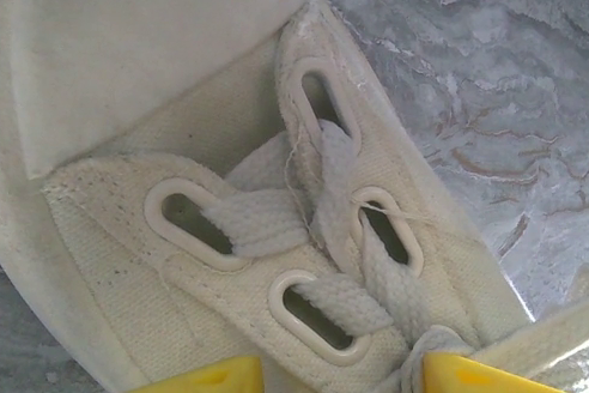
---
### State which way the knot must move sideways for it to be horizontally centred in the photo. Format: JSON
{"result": "left"}

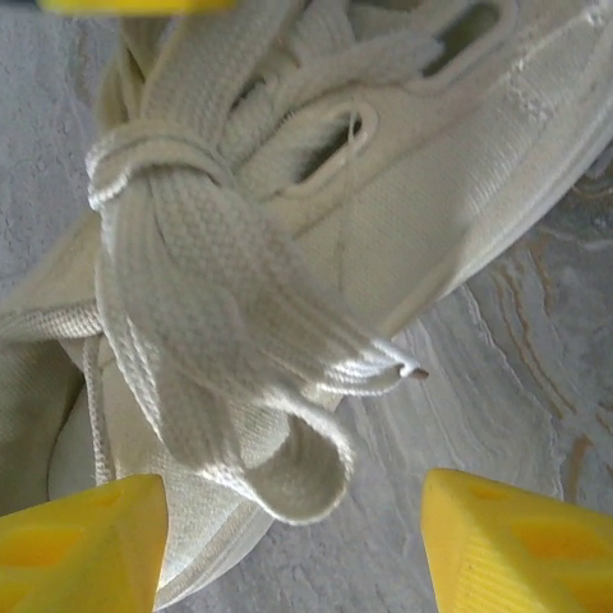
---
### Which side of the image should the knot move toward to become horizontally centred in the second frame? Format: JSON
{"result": "right"}

